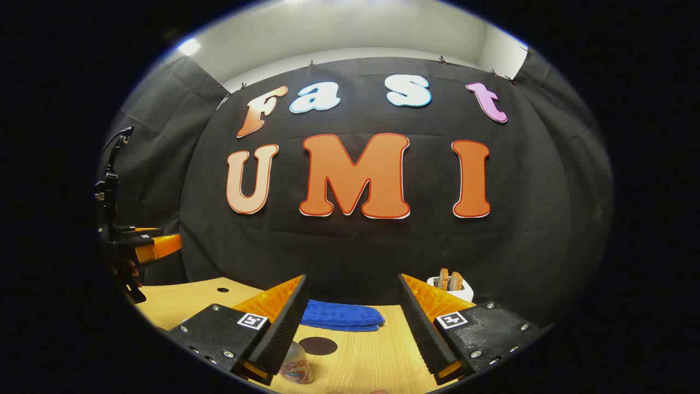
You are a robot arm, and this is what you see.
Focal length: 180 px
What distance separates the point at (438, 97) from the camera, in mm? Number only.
528
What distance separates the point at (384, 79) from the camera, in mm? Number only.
590
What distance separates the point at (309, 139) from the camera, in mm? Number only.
550
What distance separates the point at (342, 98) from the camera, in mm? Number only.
587
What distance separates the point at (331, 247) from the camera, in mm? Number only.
512
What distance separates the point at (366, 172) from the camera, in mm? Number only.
504
